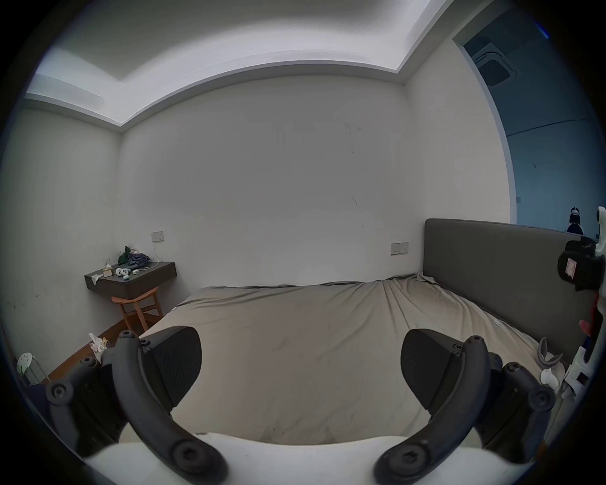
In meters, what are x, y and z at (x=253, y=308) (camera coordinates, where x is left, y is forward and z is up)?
(0.313, 1.057, -0.414)

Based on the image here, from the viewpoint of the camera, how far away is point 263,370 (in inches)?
21.96

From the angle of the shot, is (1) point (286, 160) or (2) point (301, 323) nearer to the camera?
(2) point (301, 323)

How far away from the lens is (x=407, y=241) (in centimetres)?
136.9

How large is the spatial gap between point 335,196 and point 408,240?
736 millimetres

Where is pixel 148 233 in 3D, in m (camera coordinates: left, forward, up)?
(1.556, 1.360, 0.102)

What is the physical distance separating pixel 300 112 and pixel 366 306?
59.64 inches

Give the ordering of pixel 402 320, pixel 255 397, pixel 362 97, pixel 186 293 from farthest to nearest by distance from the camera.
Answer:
pixel 186 293 > pixel 362 97 > pixel 402 320 > pixel 255 397

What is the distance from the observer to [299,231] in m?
1.36

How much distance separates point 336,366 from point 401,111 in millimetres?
1942

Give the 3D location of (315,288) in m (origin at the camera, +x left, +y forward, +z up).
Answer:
(-0.097, 1.366, -0.349)

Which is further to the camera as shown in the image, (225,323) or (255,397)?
(225,323)

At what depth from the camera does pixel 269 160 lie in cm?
127.8

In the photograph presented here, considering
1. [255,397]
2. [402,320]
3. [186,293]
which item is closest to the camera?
[255,397]

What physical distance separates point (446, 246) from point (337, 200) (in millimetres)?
907

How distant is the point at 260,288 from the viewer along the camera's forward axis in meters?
1.39

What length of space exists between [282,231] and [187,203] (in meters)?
0.88

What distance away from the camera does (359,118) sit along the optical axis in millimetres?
1218

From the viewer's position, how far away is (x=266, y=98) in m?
1.19

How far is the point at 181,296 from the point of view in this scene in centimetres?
145.6

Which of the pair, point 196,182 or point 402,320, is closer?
point 402,320

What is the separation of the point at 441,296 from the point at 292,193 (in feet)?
4.26

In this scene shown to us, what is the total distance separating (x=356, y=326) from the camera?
81.1cm
